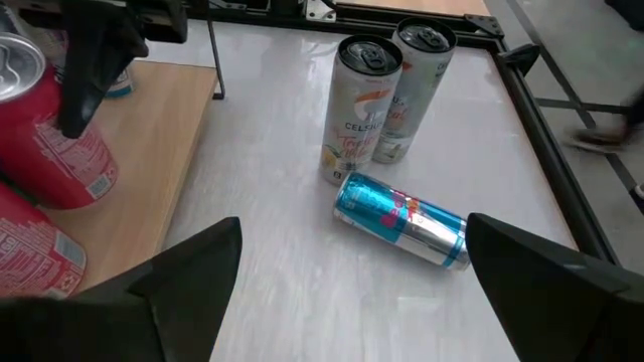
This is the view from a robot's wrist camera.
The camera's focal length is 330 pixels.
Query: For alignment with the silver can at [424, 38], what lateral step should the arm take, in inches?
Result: 3.2in to the right or so.
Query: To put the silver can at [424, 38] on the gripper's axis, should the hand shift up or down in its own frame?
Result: You'd move up.
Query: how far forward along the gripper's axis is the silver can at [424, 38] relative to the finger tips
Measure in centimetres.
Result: I'd say 21.7cm.
